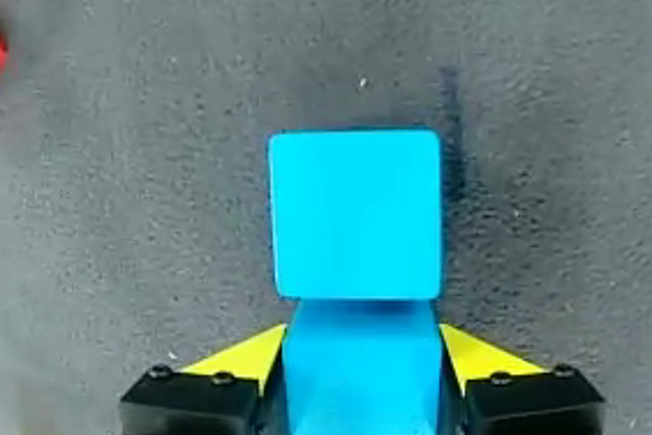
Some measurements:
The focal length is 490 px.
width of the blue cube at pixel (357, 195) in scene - 30 mm
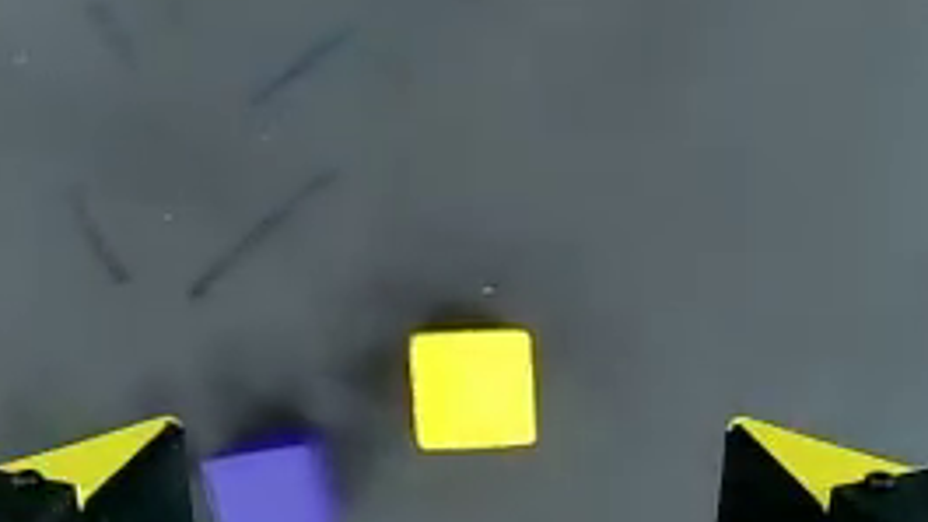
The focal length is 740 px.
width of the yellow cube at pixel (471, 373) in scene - 32 mm
